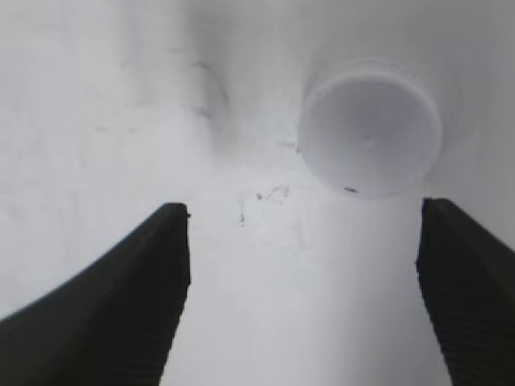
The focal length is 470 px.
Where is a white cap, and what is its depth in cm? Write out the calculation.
Location: (370, 132)
Opposite edges: (307, 97), (434, 160)
Size in the image = sqrt((434 - 307)^2 + (160 - 97)^2) = 142 px
Actual size ≈ 3.8 cm
Depth = focal length * actual size / size in the image = 470 * 3.8 / 142 = 12.6 cm
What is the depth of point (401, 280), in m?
0.158
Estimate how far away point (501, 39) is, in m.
0.119
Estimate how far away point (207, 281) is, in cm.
16.9
